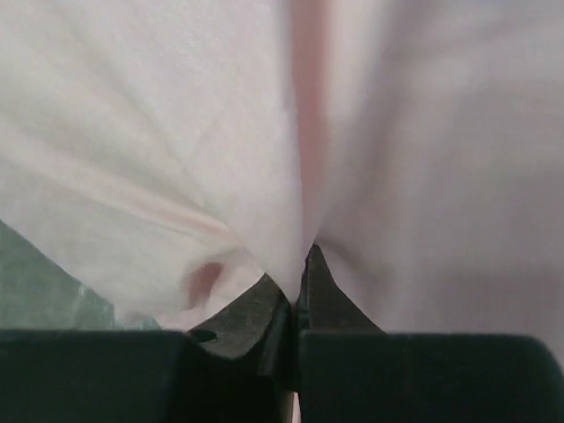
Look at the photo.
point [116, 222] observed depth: 25.5 centimetres
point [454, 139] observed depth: 23.6 centimetres
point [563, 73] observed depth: 22.8 centimetres
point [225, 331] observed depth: 8.0 centimetres
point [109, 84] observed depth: 23.6 centimetres
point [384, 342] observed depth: 3.3 centimetres
